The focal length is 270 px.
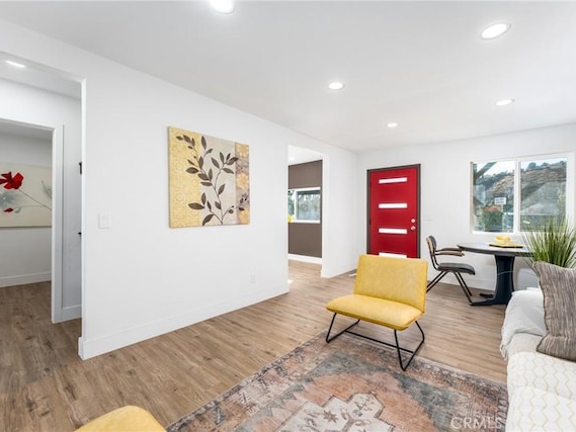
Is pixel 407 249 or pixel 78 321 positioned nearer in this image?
pixel 78 321

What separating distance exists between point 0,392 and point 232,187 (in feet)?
8.11

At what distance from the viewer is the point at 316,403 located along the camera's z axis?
1.76 metres

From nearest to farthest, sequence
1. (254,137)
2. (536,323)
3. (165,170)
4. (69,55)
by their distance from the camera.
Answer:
(536,323)
(69,55)
(165,170)
(254,137)

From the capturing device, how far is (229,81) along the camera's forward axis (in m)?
2.74

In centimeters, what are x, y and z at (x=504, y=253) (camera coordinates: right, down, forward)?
(263, 45, 322)

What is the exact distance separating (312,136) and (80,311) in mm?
3977

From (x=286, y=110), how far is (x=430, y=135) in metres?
2.49

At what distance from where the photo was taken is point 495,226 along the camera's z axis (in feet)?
14.2

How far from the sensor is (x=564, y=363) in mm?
1256

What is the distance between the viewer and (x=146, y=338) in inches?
105

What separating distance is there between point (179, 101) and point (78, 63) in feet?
2.80

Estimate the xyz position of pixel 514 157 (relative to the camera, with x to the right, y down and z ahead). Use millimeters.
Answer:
(3513, -908, 4111)

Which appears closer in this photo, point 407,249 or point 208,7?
point 208,7

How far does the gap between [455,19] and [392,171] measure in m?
3.71

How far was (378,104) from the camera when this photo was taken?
10.5ft

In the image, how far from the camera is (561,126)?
3729mm

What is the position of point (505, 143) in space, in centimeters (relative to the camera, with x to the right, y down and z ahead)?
(342, -114, 417)

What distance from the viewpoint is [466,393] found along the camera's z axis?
1.81 meters

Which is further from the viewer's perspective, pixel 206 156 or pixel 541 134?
pixel 541 134

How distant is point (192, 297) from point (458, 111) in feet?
12.7

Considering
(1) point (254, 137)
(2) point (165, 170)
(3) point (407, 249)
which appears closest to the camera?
(2) point (165, 170)

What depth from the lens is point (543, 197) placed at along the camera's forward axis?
3.93 m
